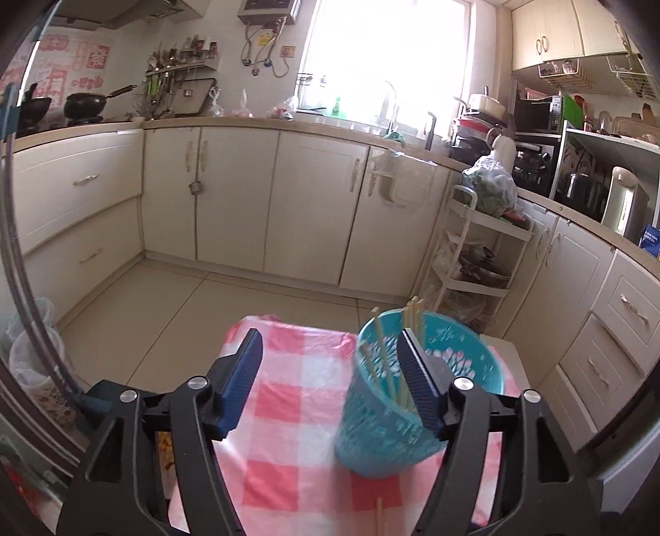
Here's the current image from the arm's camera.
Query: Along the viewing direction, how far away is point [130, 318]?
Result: Its depth is about 82.1 cm.
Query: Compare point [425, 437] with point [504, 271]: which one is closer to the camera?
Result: Pretty sure it's point [425, 437].
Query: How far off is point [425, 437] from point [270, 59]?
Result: It's about 179.9 cm.
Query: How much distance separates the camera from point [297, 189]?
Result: Around 103.3 cm.
